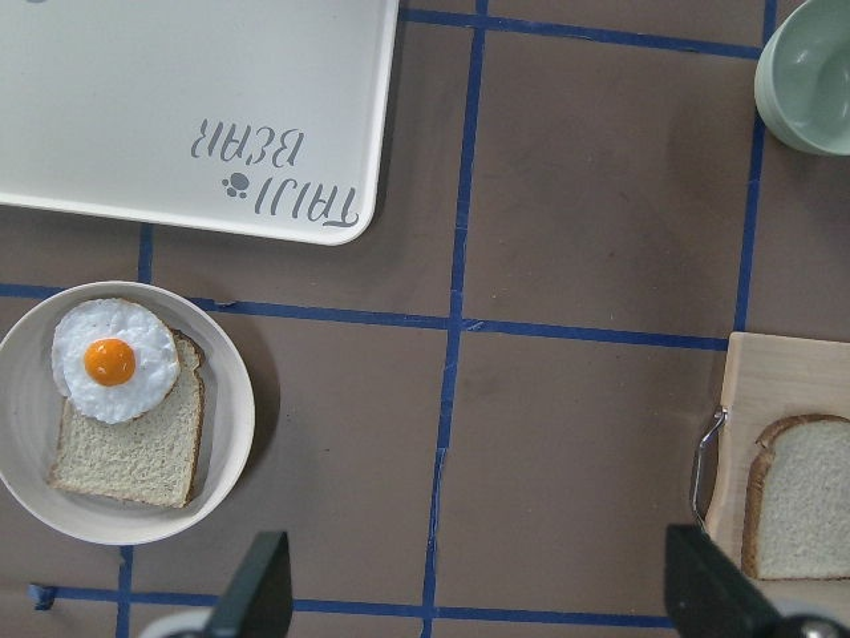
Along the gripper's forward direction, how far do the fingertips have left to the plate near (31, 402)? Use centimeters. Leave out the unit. 30.3
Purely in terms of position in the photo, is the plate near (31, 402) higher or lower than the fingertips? higher
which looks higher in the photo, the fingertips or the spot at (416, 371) the spot at (416, 371)
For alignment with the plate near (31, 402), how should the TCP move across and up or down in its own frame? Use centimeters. left 31.4, then down 3.9
